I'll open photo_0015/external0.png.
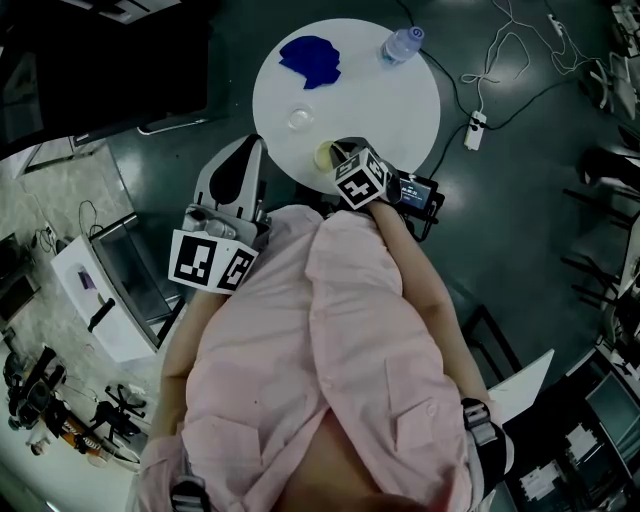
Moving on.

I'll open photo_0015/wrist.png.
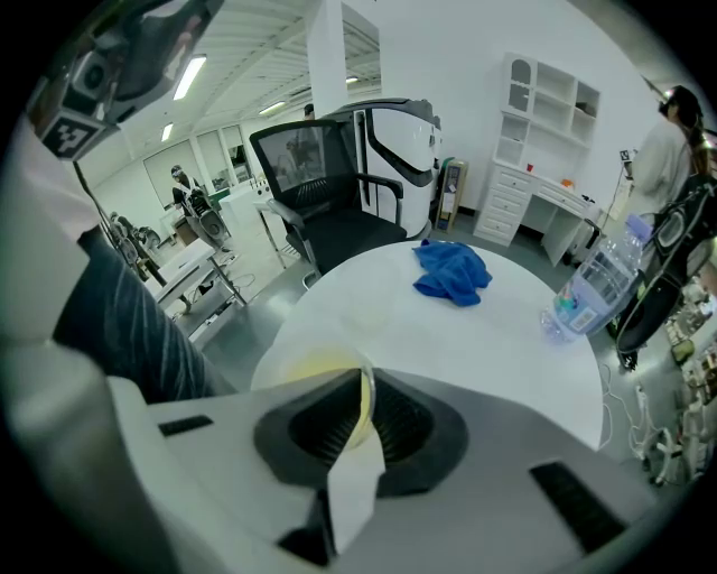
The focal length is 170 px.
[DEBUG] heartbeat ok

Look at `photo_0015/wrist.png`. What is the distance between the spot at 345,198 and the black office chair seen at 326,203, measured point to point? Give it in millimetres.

127

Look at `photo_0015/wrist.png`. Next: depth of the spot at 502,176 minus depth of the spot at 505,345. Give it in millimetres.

862

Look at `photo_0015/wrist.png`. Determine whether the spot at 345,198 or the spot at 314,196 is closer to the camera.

spot at 314,196

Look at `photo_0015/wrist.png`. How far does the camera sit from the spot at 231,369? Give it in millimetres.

823

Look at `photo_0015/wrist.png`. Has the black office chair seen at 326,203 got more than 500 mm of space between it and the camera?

yes

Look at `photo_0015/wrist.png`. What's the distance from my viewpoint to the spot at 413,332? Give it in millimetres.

202

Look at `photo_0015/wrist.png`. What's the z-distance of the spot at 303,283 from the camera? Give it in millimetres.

1234

